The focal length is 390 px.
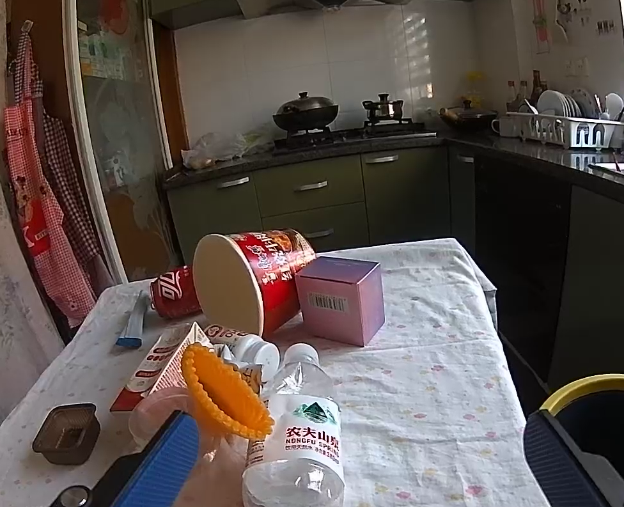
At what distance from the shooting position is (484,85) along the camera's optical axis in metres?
1.990

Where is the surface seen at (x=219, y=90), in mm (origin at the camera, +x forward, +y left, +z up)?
(2024, 528, 913)

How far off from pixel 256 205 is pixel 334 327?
53.60 inches

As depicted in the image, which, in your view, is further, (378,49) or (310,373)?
(378,49)

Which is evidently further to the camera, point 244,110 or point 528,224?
point 244,110

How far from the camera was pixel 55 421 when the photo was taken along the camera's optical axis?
13.05 inches

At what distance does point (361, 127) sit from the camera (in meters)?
2.103

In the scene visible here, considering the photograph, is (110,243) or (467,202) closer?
(110,243)

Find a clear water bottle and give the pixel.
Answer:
[298,444]

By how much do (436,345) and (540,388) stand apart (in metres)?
1.003

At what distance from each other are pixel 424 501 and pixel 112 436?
0.303 meters

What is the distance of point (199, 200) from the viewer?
1702 mm

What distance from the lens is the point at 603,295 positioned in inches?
29.41

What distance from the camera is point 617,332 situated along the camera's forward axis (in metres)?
0.700

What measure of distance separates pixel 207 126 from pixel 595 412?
7.091 ft

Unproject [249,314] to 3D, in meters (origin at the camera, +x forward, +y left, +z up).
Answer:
(0.405, 0.066, -0.063)

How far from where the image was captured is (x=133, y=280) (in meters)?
1.299

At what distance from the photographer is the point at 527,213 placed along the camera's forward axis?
1.078 meters
